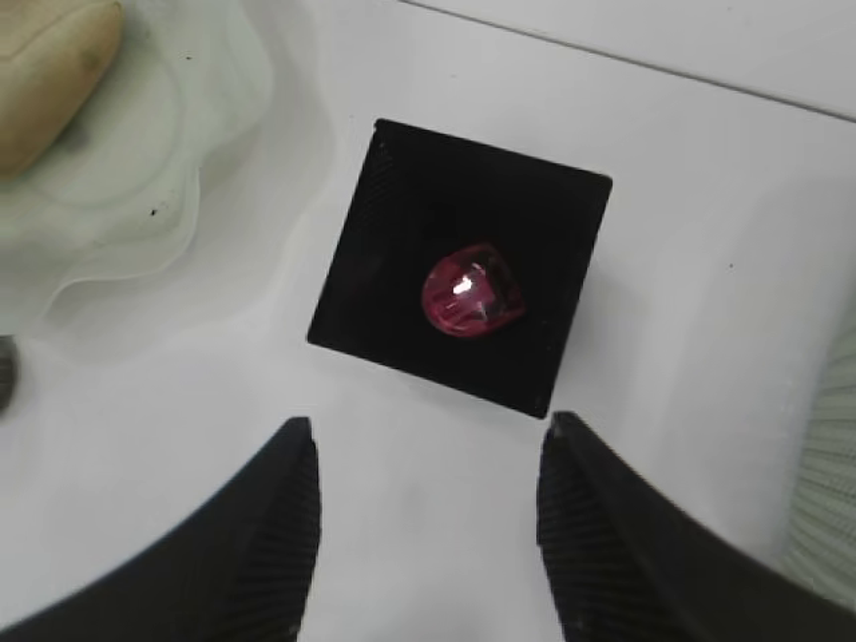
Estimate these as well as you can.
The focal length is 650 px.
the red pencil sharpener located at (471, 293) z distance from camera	9.5 inches
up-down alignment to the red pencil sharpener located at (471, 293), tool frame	down 1.0 inches
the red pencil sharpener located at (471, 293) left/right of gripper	right
